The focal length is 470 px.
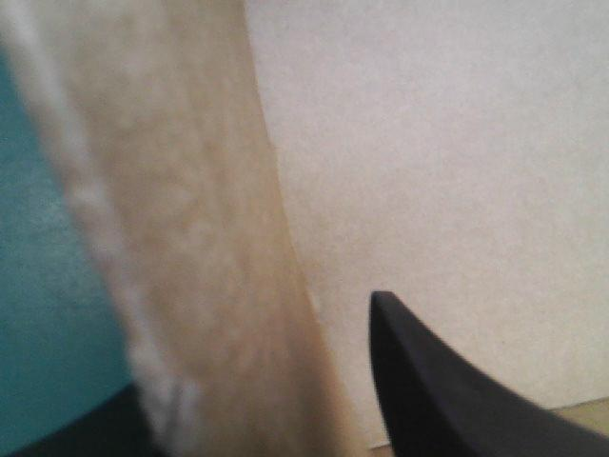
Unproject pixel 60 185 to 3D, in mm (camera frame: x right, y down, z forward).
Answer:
(-68, -6, 135)

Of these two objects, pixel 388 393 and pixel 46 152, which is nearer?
pixel 388 393

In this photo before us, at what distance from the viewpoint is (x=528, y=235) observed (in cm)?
14.7

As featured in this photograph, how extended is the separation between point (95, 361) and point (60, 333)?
0.01m

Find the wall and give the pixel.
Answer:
(191, 239)

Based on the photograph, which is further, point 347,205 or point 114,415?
point 347,205

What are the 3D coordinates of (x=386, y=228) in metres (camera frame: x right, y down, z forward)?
(0.026, 0.007, 0.143)

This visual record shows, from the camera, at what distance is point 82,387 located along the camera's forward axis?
0.523ft

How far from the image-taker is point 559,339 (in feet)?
0.53

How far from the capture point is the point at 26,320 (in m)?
0.15

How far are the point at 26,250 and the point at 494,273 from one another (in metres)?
0.14

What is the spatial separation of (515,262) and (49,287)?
145 mm

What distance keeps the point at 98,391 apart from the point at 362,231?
0.342 ft

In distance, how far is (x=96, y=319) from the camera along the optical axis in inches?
5.93

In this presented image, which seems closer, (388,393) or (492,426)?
(492,426)

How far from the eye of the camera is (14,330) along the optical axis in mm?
150

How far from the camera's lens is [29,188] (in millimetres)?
134

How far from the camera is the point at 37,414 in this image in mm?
162
